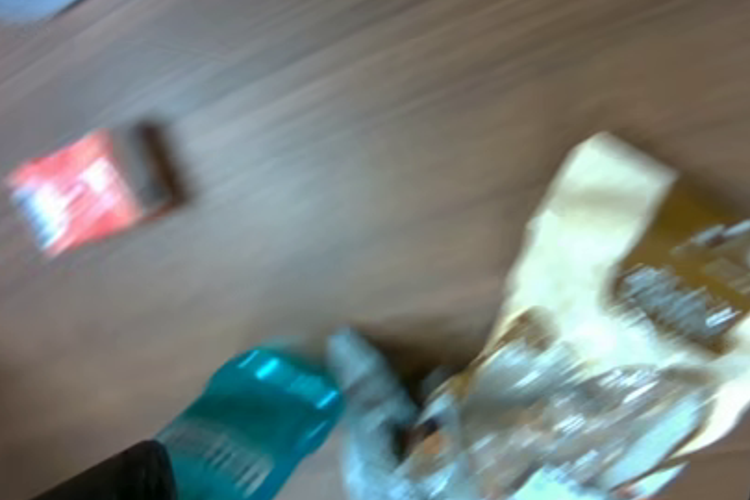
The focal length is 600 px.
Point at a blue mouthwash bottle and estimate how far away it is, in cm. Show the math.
Position in the image: (260, 419)
Opposite edges: (169, 425), (270, 497)
Apparent span = √((270 - 169)² + (497 - 425)²) = 124 px
Actual span ≈ 6.3 cm
Distance from the camera = focal length · actual span / apparent span = 600 · 6.3 / 124 = 30.5 cm
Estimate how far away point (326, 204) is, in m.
0.328
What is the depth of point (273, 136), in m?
0.322
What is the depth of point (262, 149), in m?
0.326
